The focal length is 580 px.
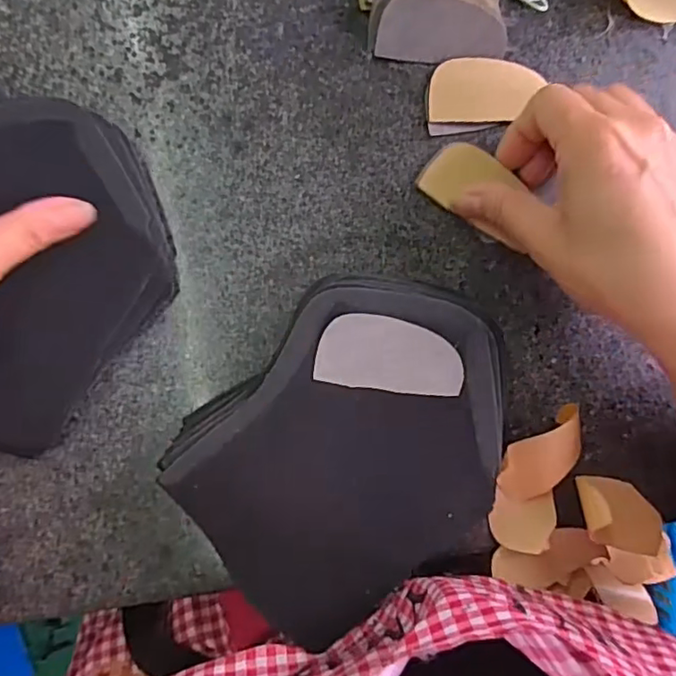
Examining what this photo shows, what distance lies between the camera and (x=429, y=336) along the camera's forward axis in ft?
0.903

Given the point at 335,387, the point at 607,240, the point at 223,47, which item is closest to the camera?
the point at 607,240

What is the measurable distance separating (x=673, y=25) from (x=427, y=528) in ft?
1.021

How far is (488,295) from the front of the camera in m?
0.314

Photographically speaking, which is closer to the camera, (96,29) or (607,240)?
(607,240)

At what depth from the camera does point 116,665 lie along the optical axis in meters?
0.356

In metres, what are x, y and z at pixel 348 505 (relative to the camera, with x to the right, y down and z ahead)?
(0.005, 0.079, 0.280)

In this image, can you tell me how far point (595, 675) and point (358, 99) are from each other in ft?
0.907

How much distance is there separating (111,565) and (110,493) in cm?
3.6

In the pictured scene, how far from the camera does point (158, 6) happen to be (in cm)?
30.5

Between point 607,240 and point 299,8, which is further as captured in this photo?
point 299,8

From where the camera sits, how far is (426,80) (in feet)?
1.020

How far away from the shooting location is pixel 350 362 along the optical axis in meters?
0.276

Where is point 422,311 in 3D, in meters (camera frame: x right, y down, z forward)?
(0.041, -0.013, 0.275)

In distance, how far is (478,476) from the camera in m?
0.283

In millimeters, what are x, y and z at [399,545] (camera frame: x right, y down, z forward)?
(29, 98, 280)

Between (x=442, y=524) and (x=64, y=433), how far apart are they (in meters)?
0.195

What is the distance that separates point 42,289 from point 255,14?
0.183 m

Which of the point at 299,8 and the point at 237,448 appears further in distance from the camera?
the point at 299,8

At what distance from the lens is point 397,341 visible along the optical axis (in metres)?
0.274

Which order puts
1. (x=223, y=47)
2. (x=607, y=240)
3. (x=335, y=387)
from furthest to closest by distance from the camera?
1. (x=223, y=47)
2. (x=335, y=387)
3. (x=607, y=240)

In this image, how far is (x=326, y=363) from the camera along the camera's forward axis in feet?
0.904

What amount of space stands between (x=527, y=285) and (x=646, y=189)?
0.302ft
